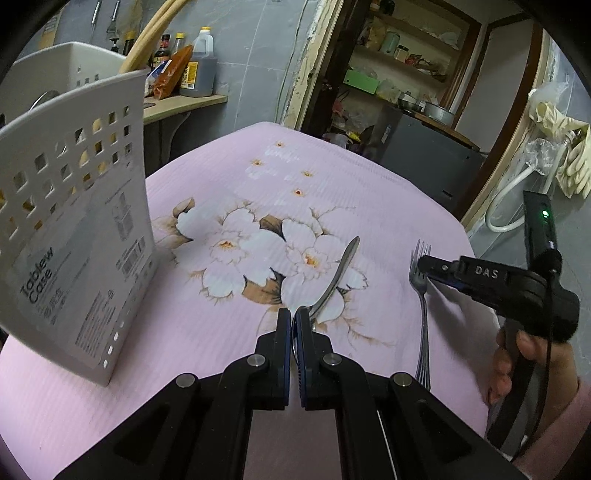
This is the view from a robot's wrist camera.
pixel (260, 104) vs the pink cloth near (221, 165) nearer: The pink cloth near (221, 165).
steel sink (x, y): Steel sink not visible.
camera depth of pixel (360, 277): 19.5 centimeters.
